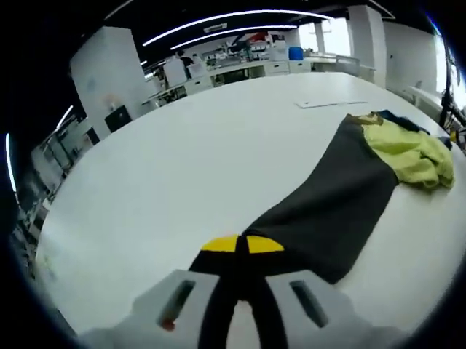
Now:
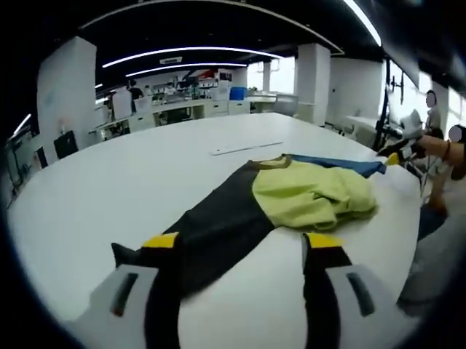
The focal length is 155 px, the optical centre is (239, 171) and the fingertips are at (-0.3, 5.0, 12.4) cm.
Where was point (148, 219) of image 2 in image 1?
[248, 178]
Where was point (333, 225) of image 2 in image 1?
[434, 184]
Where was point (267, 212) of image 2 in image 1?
[391, 165]
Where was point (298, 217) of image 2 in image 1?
[414, 174]
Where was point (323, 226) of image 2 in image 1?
[429, 184]
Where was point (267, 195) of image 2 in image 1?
[381, 150]
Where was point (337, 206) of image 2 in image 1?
[437, 167]
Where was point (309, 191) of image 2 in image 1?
[415, 149]
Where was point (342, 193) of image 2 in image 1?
[438, 156]
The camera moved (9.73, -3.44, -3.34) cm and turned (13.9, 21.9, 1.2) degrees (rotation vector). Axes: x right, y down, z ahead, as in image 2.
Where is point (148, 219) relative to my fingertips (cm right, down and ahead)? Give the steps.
Match in image 1: (248, 178)
Lens distortion: too large to triangulate
Depth by eye ≈ 23.9 cm
Right of the camera ≈ -17.0 cm
Down from the camera ≈ 8.9 cm
From the fingertips = (right, down, depth) − fingertips = (-17.0, 8.9, 23.9) − (-0.3, 5.0, 12.4) = (-16.7, 3.9, 11.5) cm
Between the fingers? no
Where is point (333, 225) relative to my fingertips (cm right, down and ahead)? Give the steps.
Match in image 1: (434, 184)
Lens distortion: too large to triangulate
Depth by eye ≈ 20.4 cm
Right of the camera ≈ 15.0 cm
Down from the camera ≈ 8.6 cm
From the fingertips = (right, down, depth) − fingertips = (15.0, 8.6, 20.4) − (-0.3, 5.0, 12.4) = (15.3, 3.6, 8.0) cm
Between the fingers? no
